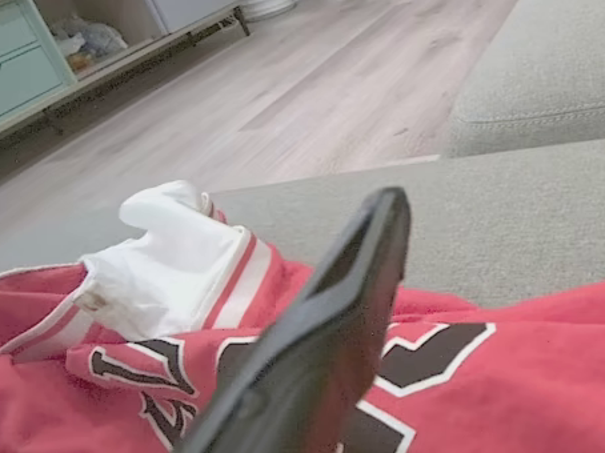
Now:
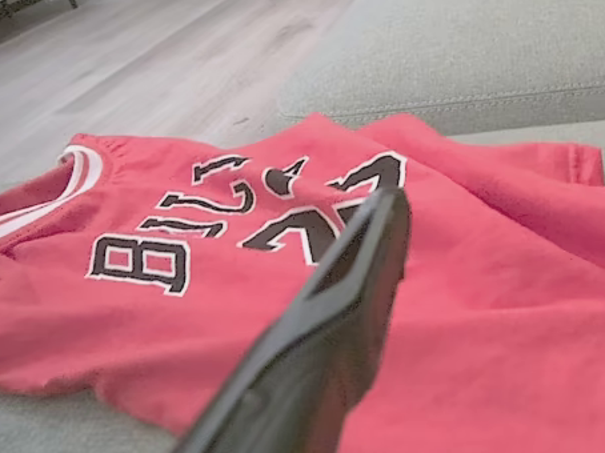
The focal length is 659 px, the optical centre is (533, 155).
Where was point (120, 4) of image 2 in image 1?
[286, 30]
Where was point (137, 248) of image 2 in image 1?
hidden
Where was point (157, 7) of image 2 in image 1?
[318, 30]
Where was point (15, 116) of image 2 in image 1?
[205, 134]
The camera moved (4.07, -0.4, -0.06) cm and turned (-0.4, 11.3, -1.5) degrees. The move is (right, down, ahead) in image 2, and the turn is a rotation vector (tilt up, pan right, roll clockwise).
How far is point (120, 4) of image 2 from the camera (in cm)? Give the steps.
In image 1: (286, 30)
Lens distortion: small
With the camera's turn undone = (286, 30) rotated by (0.4, -11.3, 1.5) degrees = (127, 3)
Shift in x = 127 - 120 = 7 px, too small to triangulate
Depth by eye ~ 259.3 cm
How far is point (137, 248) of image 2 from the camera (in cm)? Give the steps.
In image 1: hidden, so can't triangulate
Depth by eye ~ 30.2 cm
